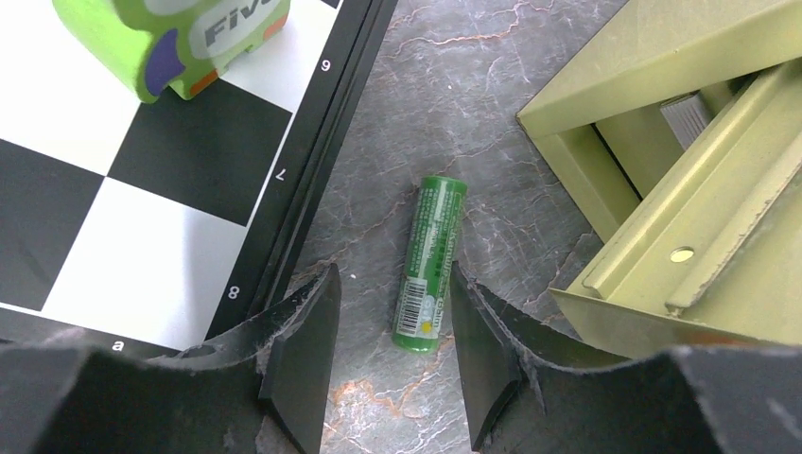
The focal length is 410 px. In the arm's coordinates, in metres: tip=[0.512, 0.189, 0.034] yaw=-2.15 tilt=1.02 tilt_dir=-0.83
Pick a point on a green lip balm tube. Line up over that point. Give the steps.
Green lip balm tube: at (444, 191)
Spot straight below the gripper: (378, 273)
Offset right in the picture: about 0.020 m
Offset up in the picture: about 0.031 m
Picture right, in the arm's axes = (cos(yaw), sin(yaw)) = (cos(-2.15), sin(-2.15)) = (-0.547, -0.837)
Picture up, in the arm's axes = (-sin(yaw), cos(yaw)) = (0.837, -0.547)
Move = offset right * picture right + offset up * picture up = 0.020 * (-0.547, -0.837) + 0.031 * (0.837, -0.547) = (0.015, -0.034) m
Target = tip + move = (0.512, 0.189) + (0.015, -0.034) = (0.527, 0.155) m
Distance to move = sqrt(0.015^2 + (-0.034)^2) = 0.037 m
Lined up to begin with (within 0.02 m)? 0.037 >= 0.02, so no
